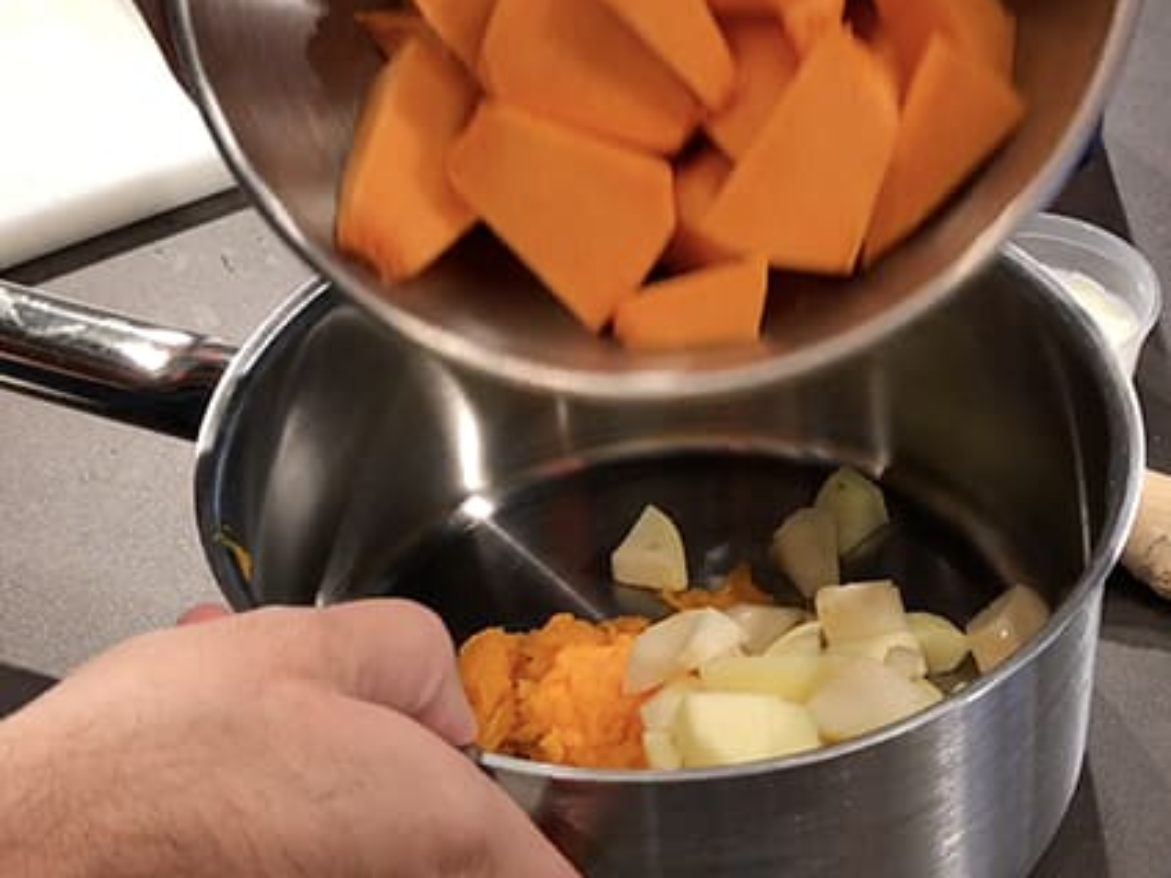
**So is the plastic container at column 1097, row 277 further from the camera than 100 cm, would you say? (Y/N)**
N

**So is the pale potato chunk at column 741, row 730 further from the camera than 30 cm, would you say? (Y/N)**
Y

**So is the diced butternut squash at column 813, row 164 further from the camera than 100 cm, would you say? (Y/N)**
N

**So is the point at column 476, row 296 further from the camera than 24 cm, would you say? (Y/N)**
Y

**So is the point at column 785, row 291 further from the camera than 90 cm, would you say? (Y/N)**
N

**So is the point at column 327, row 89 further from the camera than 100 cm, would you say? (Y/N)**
N

